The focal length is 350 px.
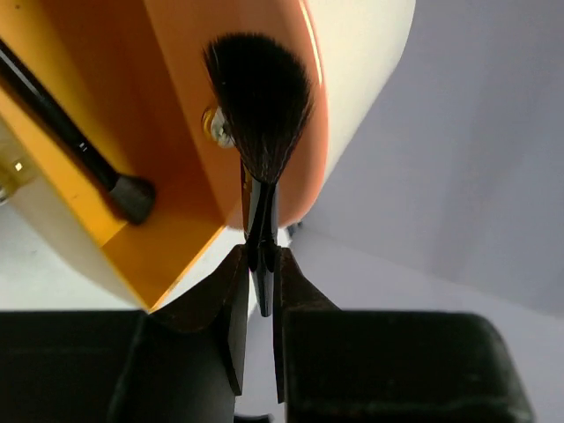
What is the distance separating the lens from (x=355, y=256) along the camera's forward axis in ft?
2.825

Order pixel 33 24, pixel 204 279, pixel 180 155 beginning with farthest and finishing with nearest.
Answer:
pixel 180 155, pixel 33 24, pixel 204 279

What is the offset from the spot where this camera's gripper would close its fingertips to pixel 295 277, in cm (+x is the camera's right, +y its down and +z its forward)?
(1.1, 0.2, -4.4)

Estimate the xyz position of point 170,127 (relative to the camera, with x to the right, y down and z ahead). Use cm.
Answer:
(-8.3, -6.9, 27.4)

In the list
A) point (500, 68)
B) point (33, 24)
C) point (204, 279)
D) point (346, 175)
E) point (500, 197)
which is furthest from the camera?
point (346, 175)

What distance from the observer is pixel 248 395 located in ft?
2.402

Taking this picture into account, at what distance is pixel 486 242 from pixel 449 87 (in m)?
0.334

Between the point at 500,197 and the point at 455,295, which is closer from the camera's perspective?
the point at 500,197

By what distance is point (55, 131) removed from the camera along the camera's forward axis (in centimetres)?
19.9

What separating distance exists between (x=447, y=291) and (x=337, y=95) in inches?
29.15

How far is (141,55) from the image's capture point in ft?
0.779

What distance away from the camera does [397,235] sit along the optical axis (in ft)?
2.429

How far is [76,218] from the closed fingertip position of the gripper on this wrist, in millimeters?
85

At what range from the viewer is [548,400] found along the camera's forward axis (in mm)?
623

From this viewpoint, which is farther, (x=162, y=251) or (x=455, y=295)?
(x=455, y=295)

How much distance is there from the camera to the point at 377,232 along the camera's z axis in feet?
2.510

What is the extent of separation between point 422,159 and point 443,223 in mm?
166

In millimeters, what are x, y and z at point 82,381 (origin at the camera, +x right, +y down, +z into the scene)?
(-17, 15, 30)

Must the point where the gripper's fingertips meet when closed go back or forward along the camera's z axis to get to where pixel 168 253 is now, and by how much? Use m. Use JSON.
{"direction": "forward", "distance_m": 0.093}

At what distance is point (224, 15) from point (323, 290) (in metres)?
0.760

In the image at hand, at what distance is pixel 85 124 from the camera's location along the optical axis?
0.220 metres

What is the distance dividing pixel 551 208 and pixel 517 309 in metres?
0.331

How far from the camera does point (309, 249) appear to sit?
2.950ft

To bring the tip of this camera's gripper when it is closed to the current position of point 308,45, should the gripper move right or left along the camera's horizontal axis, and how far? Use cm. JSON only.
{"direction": "right", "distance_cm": 1.8}

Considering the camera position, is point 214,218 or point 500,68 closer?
point 214,218

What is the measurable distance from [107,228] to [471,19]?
1.291 ft

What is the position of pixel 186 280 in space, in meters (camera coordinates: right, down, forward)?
(-0.137, 0.101, 0.533)
